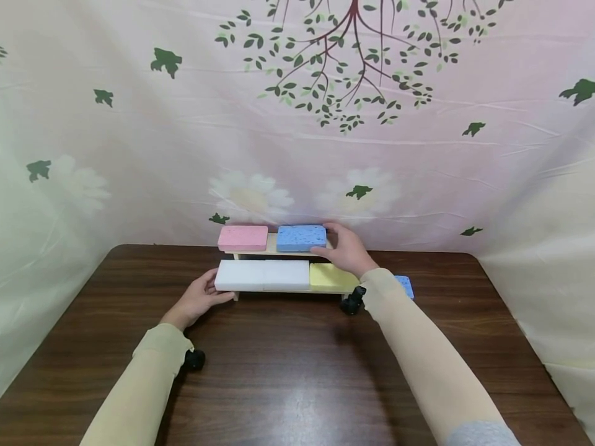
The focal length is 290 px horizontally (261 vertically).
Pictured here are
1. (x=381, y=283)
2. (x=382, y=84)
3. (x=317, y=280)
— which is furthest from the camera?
(x=317, y=280)

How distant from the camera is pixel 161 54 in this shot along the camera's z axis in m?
0.399

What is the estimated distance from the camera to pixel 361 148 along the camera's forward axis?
49.5 centimetres

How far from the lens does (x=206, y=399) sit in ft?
1.642

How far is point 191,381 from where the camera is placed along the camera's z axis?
0.526m

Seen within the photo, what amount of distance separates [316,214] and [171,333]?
14.92 inches

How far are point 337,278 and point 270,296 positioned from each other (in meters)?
0.163

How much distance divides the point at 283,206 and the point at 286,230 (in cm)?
6.1

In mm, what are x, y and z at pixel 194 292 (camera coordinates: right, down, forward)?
(-211, 157, 592)

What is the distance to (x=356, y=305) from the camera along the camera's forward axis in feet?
1.655

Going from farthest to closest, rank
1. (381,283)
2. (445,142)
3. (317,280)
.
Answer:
(317,280), (445,142), (381,283)

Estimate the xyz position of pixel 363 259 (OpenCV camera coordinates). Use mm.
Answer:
(124, 77, 533)

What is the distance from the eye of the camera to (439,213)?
26.59 inches

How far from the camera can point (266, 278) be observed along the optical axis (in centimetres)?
62.0

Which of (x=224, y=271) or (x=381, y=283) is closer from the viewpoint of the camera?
(x=381, y=283)

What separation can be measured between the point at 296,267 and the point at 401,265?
0.318 metres

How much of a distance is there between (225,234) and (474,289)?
62.7 centimetres

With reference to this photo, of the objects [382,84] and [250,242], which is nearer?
[382,84]

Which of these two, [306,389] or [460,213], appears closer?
[306,389]

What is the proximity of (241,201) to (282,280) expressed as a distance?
0.212 m

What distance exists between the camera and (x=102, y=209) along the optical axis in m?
0.683

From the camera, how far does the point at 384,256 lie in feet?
2.656

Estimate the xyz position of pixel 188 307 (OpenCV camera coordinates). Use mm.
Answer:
(-210, 181, 557)
